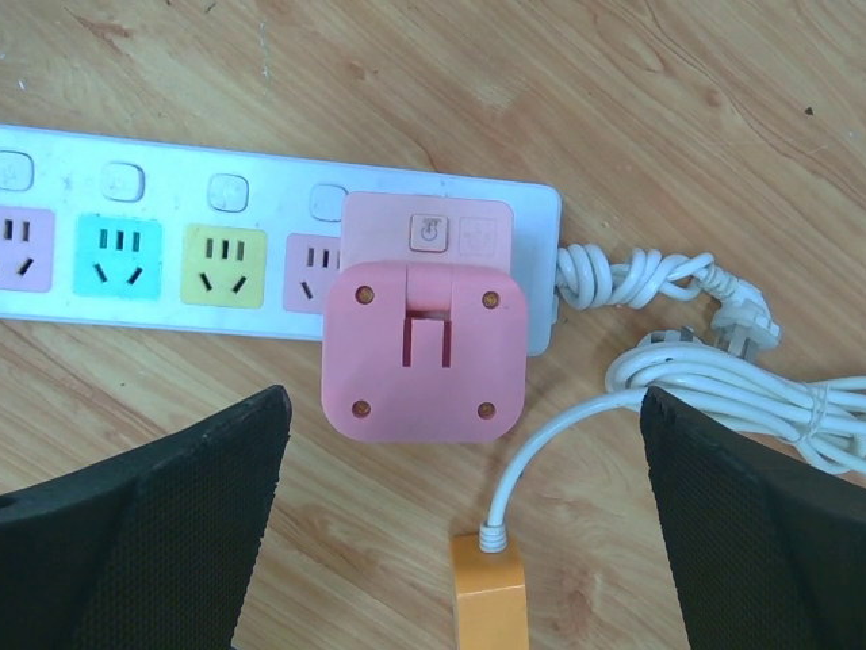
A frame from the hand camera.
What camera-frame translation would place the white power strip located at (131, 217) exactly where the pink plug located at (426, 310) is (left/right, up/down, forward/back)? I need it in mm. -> right 128, then down 40, then back 53
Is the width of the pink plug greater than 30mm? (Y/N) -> Y
